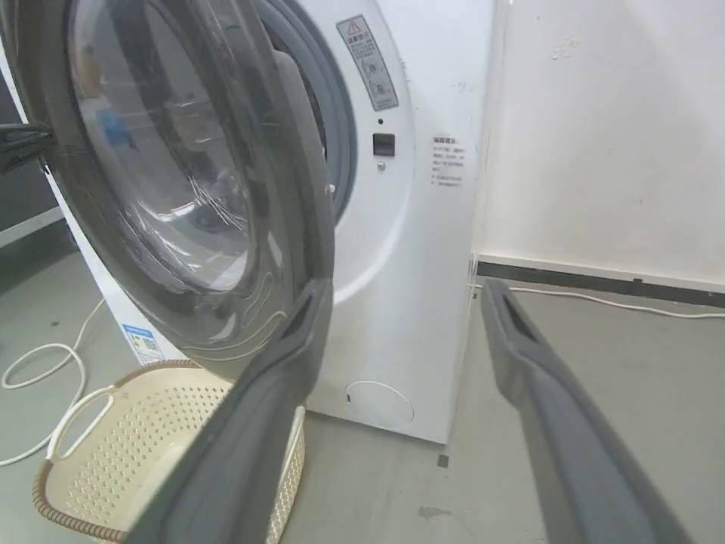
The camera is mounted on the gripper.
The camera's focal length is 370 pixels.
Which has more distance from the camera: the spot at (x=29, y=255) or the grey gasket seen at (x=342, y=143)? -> The farther one is the spot at (x=29, y=255).
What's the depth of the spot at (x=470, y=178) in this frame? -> About 33.7 cm.
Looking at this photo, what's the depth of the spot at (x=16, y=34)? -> Somewhere near 40.4 cm.
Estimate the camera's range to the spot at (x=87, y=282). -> It's roughly 111.5 cm from the lens.
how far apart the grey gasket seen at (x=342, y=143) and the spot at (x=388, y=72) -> approx 8.3 cm
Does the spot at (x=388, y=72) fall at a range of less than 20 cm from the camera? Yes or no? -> No
